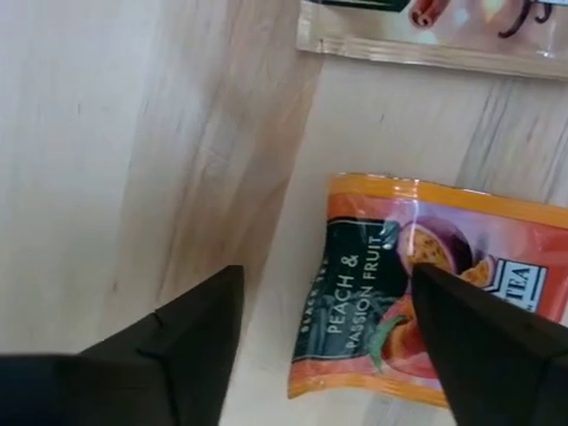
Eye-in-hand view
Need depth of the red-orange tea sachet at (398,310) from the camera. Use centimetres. 10.6 cm.
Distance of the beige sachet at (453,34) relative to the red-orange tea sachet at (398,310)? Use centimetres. 7.2 cm.
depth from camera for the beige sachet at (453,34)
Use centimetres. 9.0 cm.
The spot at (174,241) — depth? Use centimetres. 10.8 cm.
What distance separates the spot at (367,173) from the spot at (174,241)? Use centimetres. 5.6 cm.
